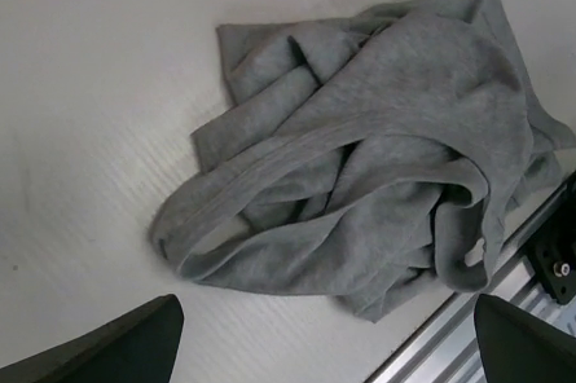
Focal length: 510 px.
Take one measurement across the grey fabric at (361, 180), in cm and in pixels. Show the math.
Real size ≈ 19.0 cm
Edges: (327, 21), (389, 309)
Apparent size = √((389 - 327)² + (309 - 21)²) = 295 px
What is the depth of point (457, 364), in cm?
39.9
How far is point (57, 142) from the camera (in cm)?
26.6
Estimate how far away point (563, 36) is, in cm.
42.4
